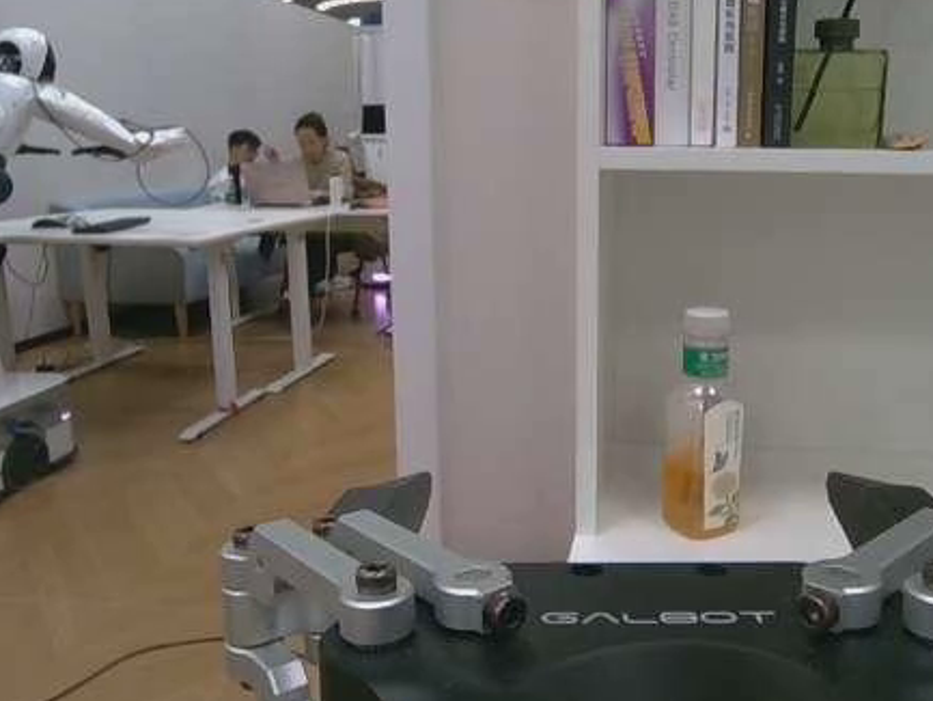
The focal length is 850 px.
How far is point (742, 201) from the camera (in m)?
0.931
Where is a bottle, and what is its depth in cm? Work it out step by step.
Location: (701, 471)
Edges: (698, 538), (709, 310)
Span in pixels = √((709 − 698)² + (538 − 310)²) = 228 px
Physical span ≈ 20.4 cm
Depth = focal length × physical span / span in pixels = 850 × 20.4 / 228 = 76.1 cm
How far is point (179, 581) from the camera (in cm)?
211.1
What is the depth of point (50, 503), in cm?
252.1
